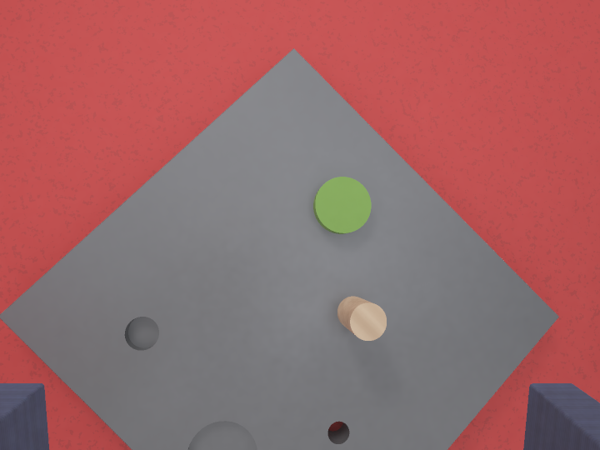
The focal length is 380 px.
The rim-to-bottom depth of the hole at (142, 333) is 5 mm.
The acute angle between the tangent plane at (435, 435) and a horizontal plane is 0 deg.
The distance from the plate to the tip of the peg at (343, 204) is 7 mm.
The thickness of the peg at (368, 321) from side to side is 15 mm.
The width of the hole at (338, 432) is 10 mm.
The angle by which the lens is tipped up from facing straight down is 7 deg.
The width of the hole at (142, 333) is 15 mm.
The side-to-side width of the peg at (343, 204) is 27 mm.
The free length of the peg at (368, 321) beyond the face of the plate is 27 mm.
